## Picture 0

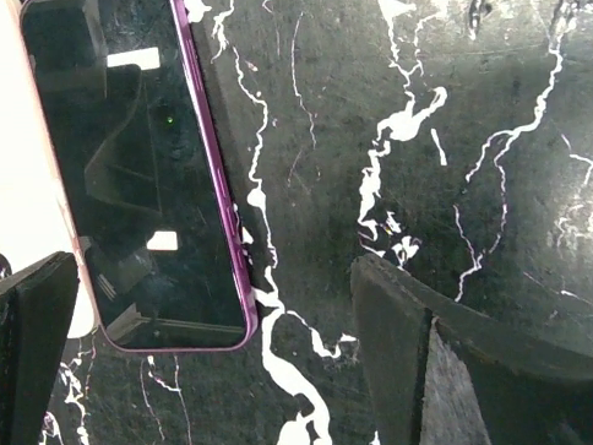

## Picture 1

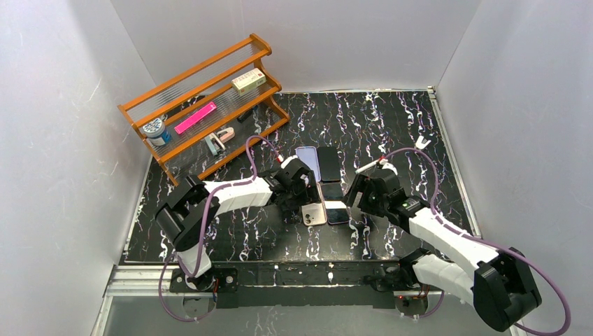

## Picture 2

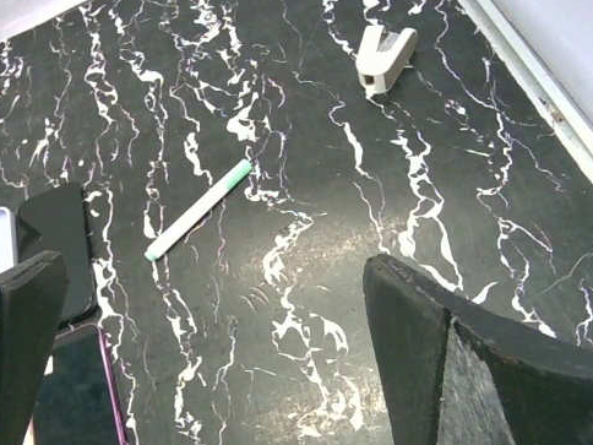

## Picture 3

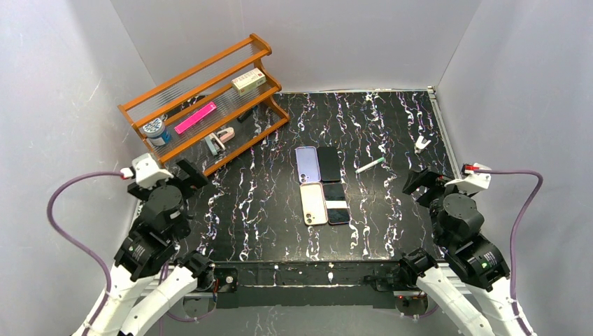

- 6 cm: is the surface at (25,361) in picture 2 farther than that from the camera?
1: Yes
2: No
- 1: Yes
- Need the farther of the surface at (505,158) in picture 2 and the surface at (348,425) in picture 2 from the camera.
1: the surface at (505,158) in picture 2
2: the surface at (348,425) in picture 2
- 1: the surface at (505,158) in picture 2
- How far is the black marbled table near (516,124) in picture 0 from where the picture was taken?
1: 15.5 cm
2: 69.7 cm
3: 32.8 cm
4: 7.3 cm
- 1: 15.5 cm
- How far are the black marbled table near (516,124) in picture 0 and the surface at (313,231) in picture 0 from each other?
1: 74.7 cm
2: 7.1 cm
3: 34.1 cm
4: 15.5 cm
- 2: 7.1 cm
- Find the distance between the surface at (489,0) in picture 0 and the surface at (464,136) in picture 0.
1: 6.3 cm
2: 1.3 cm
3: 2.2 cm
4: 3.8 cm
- 4: 3.8 cm
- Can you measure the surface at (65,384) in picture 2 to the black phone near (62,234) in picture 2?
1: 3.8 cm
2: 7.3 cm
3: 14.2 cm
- 3: 14.2 cm
